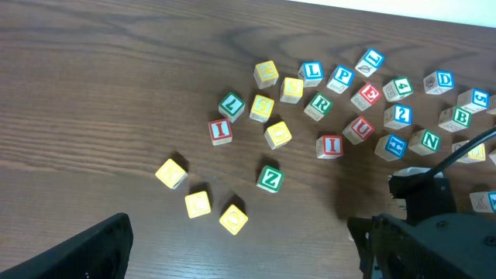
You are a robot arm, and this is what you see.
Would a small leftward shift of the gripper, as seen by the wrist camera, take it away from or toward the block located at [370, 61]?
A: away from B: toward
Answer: A
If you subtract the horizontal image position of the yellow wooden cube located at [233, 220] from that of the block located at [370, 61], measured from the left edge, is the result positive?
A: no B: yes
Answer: B
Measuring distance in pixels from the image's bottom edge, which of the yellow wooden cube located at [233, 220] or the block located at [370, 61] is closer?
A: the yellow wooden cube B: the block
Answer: A
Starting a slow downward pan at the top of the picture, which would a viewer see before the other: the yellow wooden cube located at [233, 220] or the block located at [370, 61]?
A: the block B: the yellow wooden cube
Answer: A
